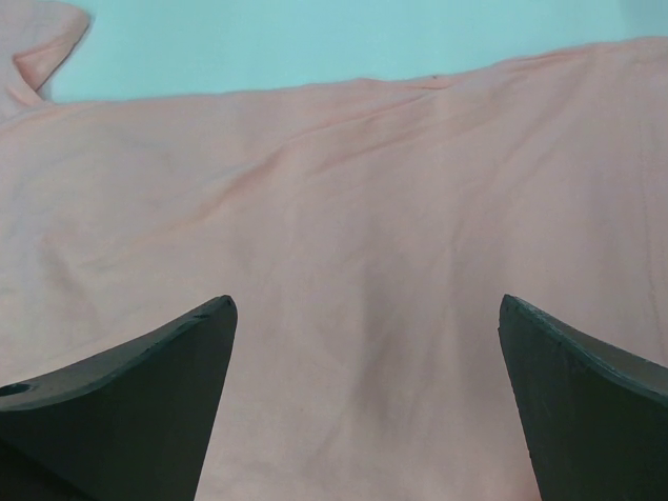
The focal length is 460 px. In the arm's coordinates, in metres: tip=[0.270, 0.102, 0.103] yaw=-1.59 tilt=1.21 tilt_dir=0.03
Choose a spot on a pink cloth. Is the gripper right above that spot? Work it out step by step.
Pink cloth: pixel (364, 202)
Where the gripper would land: (389, 342)
Gap right in the image ≈ -0.014 m
Gap up in the image ≈ 0.080 m
Image right, in the arm's axes = (cos(yaw), sin(yaw)) = (cos(-1.59), sin(-1.59)) = (-0.019, -1.000)
Image up, in the arm's axes = (-sin(yaw), cos(yaw)) = (1.000, -0.019)
Move = gap right × image right + gap up × image up = -0.014 × (-0.019, -1.000) + 0.080 × (1.000, -0.019) = (0.080, 0.012) m
New position = tip + move = (0.270, 0.102) + (0.080, 0.012) = (0.350, 0.114) m
Distance to move = √(0.080² + 0.012²) = 0.081 m
Lined up (within 0.02 m)? 0.081 ≥ 0.02, so no
